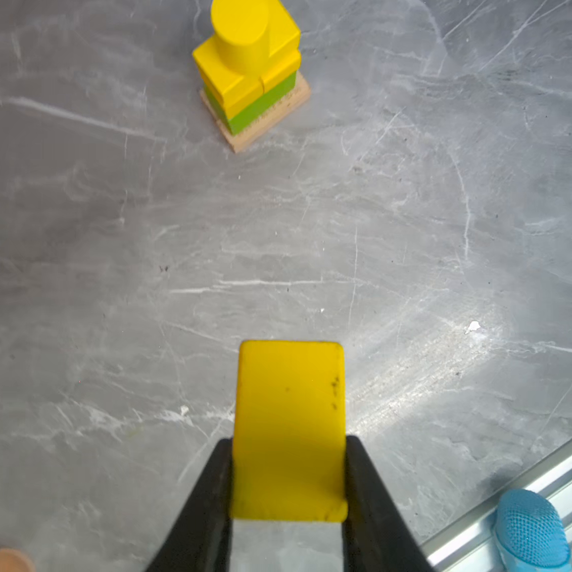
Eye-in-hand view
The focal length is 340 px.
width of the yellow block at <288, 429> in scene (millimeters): 28
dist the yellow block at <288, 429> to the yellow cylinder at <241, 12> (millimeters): 186
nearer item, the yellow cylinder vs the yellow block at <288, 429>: yellow block
